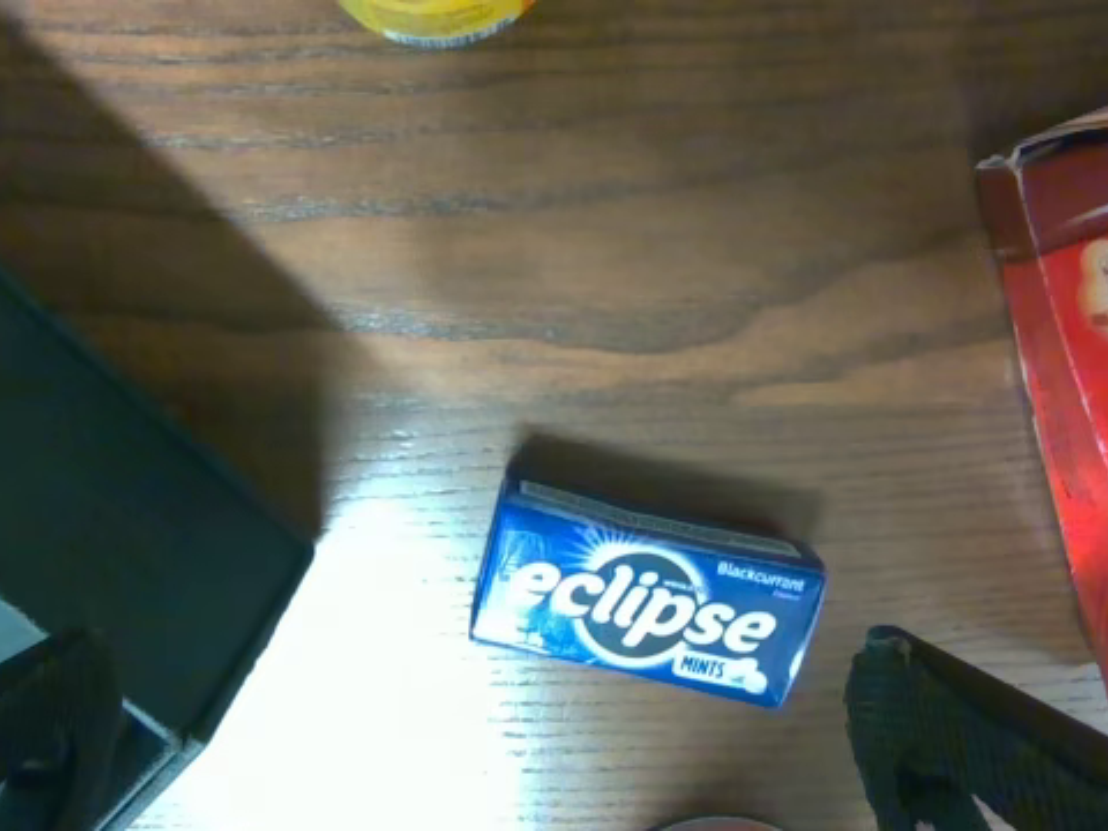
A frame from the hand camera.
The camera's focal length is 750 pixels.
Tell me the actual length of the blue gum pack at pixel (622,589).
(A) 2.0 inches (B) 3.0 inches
B
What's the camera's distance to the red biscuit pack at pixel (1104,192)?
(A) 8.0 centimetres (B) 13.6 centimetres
B
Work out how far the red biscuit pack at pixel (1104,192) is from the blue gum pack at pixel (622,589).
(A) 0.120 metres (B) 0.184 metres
A
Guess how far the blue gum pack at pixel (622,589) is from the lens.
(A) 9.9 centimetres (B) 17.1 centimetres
B
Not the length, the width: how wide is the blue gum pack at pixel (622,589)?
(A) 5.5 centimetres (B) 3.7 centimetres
B
